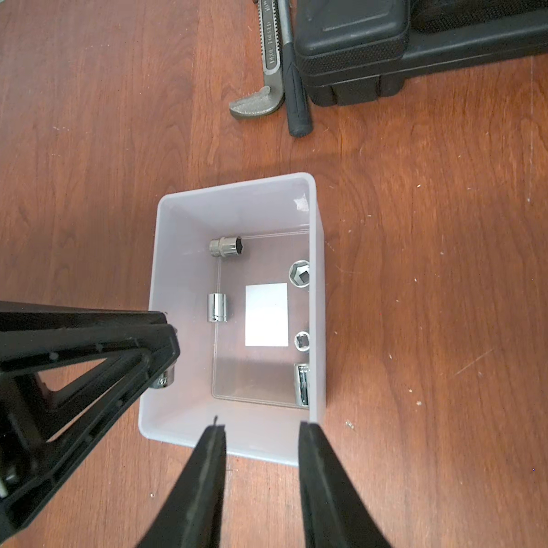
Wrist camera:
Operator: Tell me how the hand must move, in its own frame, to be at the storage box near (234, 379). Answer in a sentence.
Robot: Go 2.5 cm to the left, 9.3 cm down and 11.8 cm forward.
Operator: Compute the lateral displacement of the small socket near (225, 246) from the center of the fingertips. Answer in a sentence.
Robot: Lining my fingers up with the small socket near (225, 246) takes a sideways move of 3.4 cm to the left.
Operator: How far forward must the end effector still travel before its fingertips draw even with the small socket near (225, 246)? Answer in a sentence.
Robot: Depth-wise, along the approach, the small socket near (225, 246) lies in front of the fingers by 16.8 cm.
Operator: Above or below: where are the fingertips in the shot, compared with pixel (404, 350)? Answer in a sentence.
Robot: The fingertips appear below pixel (404, 350) in the shot.
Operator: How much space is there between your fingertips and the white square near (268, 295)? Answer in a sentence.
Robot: Right now, the white square near (268, 295) is 15.4 cm from the gripper tips.
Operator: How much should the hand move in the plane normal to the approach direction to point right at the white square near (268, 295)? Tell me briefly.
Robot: Go 0.1 cm to the right and 3.9 cm down.
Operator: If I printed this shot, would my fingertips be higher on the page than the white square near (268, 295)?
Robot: No.
